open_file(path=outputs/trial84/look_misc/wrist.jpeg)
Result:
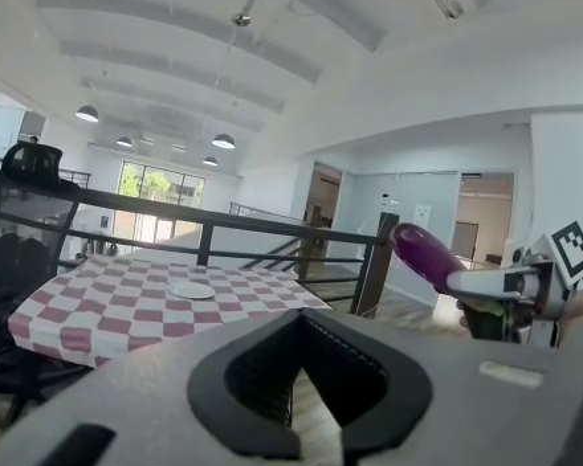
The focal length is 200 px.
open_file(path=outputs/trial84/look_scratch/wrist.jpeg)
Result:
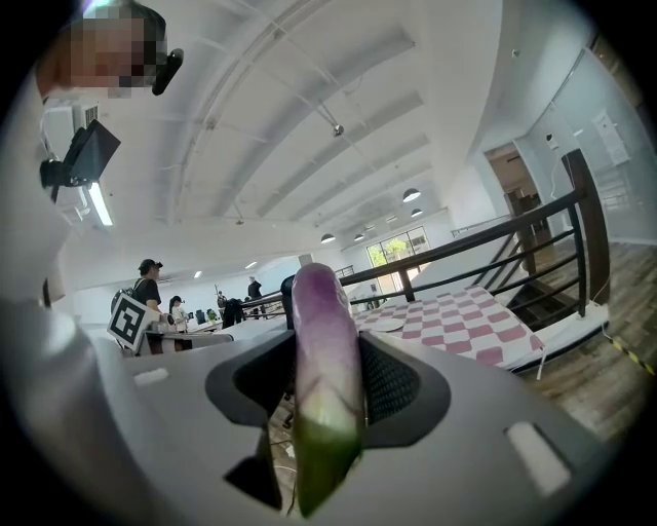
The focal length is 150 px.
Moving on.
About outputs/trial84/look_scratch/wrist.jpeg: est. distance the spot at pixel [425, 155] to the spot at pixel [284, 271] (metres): 6.43
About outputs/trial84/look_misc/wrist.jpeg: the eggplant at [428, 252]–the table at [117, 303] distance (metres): 0.76
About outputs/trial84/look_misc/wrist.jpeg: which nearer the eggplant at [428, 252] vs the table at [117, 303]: eggplant
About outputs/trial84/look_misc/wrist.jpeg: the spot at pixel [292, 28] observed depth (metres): 2.12
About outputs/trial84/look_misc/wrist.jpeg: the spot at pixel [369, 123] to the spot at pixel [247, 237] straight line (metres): 2.15
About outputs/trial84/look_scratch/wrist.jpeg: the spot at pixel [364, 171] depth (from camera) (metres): 4.37
